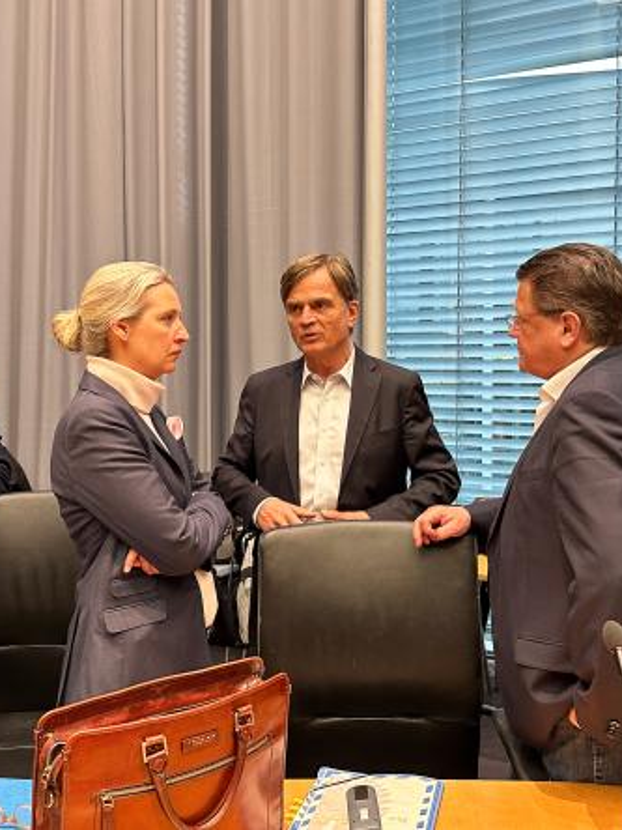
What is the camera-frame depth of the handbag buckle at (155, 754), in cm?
126.8
